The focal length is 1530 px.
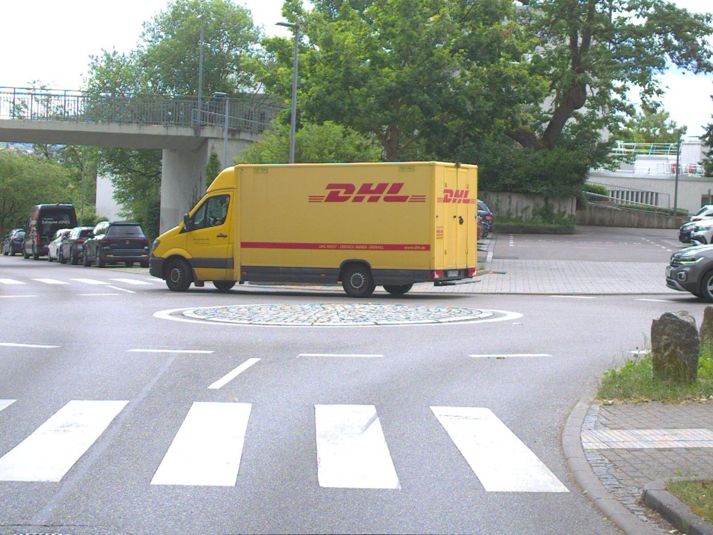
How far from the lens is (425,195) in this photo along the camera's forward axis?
29690 mm

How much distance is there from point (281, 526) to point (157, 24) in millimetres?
67853

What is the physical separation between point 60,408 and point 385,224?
18039 millimetres

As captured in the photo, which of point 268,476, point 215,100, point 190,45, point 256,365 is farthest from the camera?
point 190,45

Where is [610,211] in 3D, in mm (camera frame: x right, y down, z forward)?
(11249, -2458, 67736)

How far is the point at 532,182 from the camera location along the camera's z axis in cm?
6219

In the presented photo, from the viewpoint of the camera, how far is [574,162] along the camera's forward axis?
203ft

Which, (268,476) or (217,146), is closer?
(268,476)

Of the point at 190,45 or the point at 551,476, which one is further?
the point at 190,45

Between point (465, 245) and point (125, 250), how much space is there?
83.8 feet

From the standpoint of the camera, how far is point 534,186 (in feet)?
205

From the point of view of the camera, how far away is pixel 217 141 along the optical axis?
2434 inches

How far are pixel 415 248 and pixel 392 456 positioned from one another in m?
19.5

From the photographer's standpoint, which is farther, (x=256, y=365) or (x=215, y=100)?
(x=215, y=100)

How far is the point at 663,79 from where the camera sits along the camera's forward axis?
223 feet

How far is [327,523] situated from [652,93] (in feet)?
183

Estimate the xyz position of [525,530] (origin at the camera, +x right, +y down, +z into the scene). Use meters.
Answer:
(0.88, 1.37, 8.00)

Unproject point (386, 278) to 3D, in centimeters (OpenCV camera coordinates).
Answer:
(60, 21, 3024)

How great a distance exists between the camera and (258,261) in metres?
31.5

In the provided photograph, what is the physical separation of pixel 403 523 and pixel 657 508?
4.83 ft

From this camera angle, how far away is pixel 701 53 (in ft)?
211

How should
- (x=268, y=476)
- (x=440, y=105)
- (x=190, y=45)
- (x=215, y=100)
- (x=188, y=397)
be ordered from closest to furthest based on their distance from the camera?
(x=268, y=476) → (x=188, y=397) → (x=440, y=105) → (x=215, y=100) → (x=190, y=45)

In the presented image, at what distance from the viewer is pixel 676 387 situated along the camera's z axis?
1356 cm
